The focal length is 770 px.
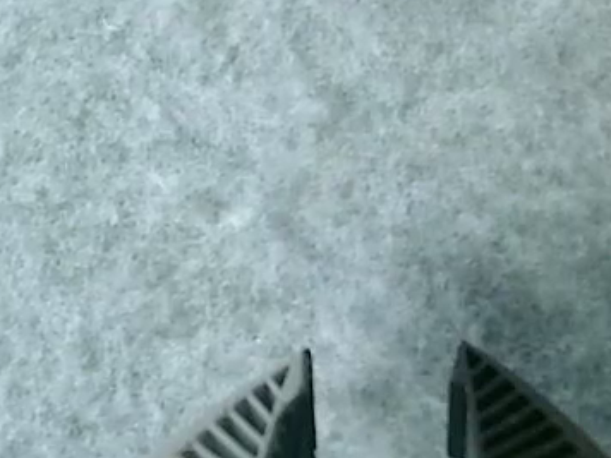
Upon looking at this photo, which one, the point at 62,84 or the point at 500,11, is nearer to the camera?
the point at 500,11

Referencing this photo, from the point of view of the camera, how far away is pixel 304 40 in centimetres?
17.3

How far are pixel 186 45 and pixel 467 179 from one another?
77mm

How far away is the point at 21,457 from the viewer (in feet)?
0.62

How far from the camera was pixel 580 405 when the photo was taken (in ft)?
0.43

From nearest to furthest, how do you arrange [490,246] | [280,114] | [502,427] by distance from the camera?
[502,427]
[490,246]
[280,114]

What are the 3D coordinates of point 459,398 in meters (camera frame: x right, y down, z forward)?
(0.024, 0.027, 0.119)

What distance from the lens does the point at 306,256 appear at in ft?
0.53

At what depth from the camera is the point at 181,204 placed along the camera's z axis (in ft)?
0.59

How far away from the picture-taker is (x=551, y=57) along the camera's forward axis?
14.6 centimetres

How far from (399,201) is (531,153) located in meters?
0.03

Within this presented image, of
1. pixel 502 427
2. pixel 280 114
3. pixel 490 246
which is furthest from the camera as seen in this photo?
pixel 280 114

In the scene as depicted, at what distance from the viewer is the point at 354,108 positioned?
0.16m

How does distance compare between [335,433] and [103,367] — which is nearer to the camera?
[335,433]

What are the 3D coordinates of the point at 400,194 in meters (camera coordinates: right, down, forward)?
(0.019, -0.007, 0.156)

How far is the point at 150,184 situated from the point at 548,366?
10.0cm

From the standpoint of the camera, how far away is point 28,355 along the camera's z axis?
193mm

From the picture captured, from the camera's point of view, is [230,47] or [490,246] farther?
[230,47]

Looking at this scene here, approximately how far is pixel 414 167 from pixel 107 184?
3.03 inches

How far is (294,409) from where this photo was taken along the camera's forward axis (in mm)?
116

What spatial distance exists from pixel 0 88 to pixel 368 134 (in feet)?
0.34

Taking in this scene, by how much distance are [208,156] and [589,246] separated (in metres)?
0.09

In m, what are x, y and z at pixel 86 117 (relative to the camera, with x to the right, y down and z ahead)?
(-0.053, -0.027, 0.197)
